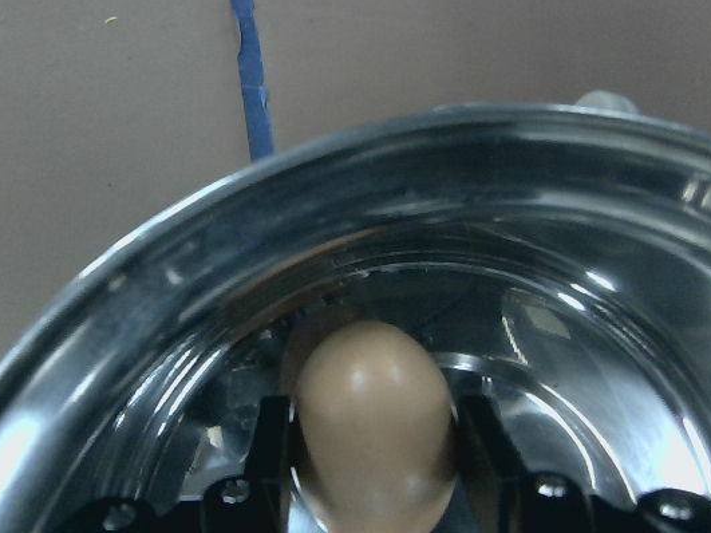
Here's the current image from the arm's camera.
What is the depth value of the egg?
13.8 cm

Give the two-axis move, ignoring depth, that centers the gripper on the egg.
left: 0.2 cm; up: 1.7 cm

